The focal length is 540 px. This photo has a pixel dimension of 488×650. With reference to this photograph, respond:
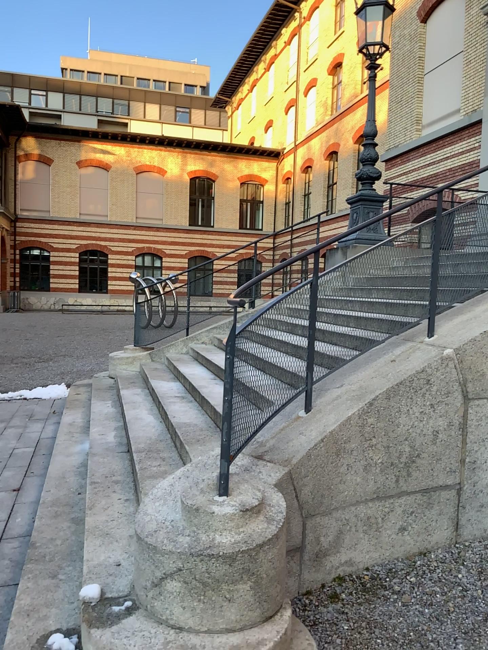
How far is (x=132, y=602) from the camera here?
2.33 metres

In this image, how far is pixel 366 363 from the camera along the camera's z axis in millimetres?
3572

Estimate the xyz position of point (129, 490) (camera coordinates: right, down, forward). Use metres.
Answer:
(-0.74, 1.13, 3.53)

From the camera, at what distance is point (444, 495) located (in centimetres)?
344

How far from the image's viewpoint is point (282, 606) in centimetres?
233

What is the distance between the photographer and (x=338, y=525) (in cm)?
307

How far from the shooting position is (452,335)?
355 cm

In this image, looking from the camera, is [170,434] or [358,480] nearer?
[358,480]

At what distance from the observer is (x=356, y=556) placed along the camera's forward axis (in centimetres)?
316

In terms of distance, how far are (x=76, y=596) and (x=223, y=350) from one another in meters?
1.28

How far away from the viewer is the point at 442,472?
3.42 metres

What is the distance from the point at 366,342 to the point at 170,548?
6.09ft

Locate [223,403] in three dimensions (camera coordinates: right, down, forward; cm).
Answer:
(-9, 38, 241)

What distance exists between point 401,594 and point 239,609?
1186 millimetres

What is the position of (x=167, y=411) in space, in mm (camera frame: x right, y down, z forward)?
(-650, 808, 4656)

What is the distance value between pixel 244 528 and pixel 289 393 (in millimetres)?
1041

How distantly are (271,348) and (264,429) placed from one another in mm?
480

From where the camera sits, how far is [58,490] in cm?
400

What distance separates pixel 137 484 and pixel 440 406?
79.5 inches
